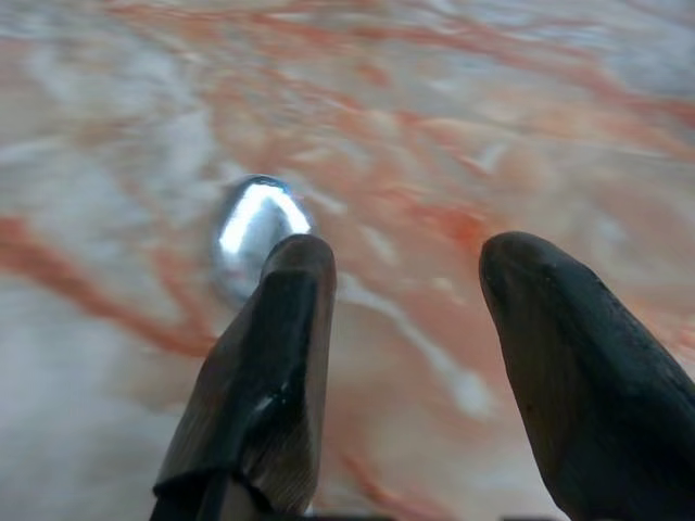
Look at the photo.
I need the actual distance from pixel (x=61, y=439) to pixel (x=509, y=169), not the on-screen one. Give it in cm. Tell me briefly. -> approx 24.2 centimetres
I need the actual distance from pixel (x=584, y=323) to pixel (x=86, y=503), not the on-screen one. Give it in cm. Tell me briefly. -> approx 13.5 centimetres
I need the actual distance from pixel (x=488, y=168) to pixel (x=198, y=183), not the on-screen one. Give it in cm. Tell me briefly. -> approx 15.8 centimetres
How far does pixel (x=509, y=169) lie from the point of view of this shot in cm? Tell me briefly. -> Maybe 25.4 centimetres.
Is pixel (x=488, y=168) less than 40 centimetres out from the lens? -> yes
